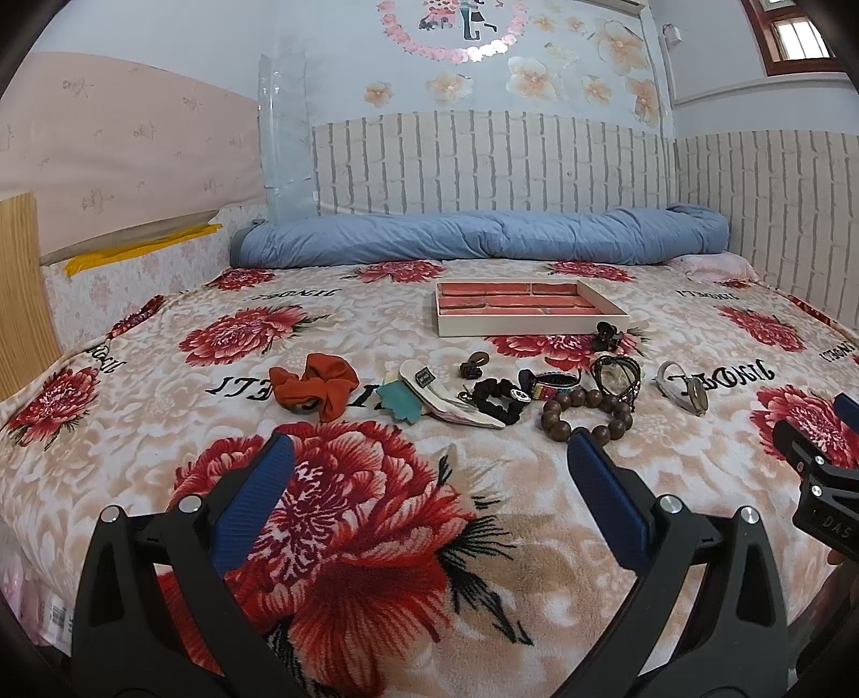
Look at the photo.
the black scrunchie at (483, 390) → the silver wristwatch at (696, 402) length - 26.0 cm.
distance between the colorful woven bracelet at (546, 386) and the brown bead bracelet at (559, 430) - 7.0 cm.
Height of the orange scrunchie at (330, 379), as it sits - 4.0 cm.
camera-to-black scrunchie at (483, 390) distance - 36.0 cm.
